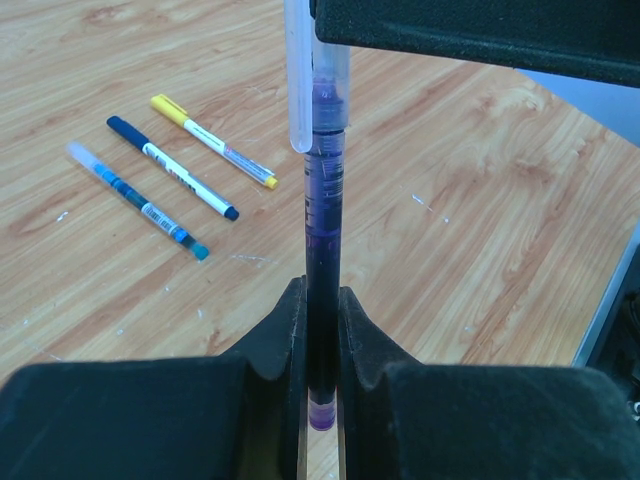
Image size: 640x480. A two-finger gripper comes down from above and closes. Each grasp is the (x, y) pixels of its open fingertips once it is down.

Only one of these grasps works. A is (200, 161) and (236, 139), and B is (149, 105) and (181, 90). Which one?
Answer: A

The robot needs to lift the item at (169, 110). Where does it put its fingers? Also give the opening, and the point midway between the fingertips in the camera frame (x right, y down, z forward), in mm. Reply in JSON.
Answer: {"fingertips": [[198, 154], [224, 136]], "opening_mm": 31, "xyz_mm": [-100, -86, 342]}

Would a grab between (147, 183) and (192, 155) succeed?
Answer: Yes

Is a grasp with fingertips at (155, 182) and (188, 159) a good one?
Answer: Yes

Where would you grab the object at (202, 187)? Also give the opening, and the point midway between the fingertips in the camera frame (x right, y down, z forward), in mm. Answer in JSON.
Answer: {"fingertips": [[156, 180], [185, 160]], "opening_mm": 31, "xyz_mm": [-127, -60, 320]}

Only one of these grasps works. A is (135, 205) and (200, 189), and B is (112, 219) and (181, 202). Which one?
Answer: B

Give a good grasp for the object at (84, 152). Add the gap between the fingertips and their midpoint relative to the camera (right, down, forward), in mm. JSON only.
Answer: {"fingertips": [[120, 215], [153, 191]], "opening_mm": 31, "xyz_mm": [-144, -31, 297]}

